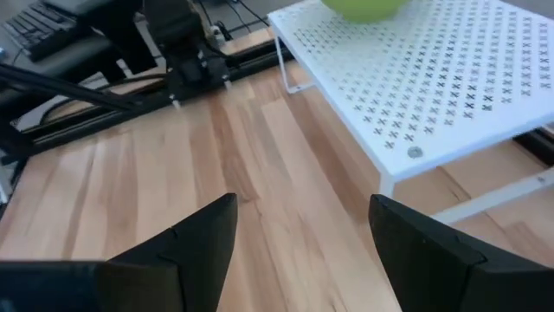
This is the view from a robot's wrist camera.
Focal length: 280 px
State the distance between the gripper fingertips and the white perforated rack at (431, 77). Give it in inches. 7.9
